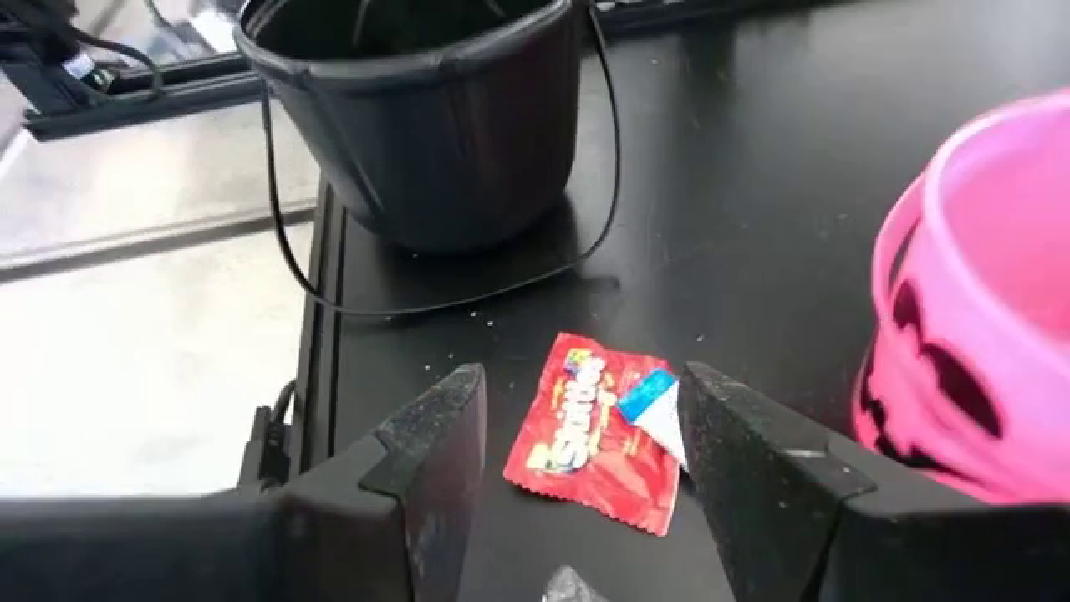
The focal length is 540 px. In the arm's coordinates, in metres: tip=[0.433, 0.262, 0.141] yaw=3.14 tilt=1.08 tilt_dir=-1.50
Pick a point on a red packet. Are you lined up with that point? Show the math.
Red packet: pixel (587, 432)
Where the gripper would land if lowered vertically: (612, 572)
Offset right in the picture ≈ -0.005 m
Offset up in the picture ≈ 0.055 m
Picture right, in the arm's axes = (cos(yaw), sin(yaw)) = (cos(3.14), sin(3.14)) = (-1.000, 0.002)
Picture up, in the arm's axes = (-sin(yaw), cos(yaw)) = (-0.002, -1.000)
Move = offset right × picture right + offset up × picture up = -0.005 × (-1.000, 0.002) + 0.055 × (-0.002, -1.000) = (0.005, -0.055) m
New position = tip + move = (0.433, 0.262) + (0.005, -0.055) = (0.438, 0.207) m
Distance to move = √(0.005² + (-0.055)²) = 0.055 m
Lined up (within 0.02 m)? 0.055 ≥ 0.02, so no
